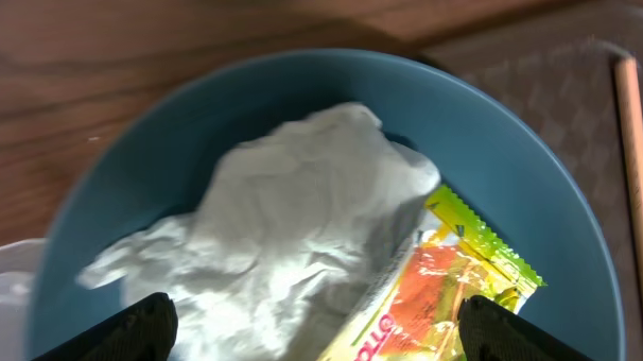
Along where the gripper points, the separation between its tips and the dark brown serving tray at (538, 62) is 11.5 cm.
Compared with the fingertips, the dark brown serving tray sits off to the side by 11.3 cm right.
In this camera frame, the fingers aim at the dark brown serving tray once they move up.
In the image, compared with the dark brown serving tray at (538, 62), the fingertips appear lower.
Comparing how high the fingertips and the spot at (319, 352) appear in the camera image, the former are higher.
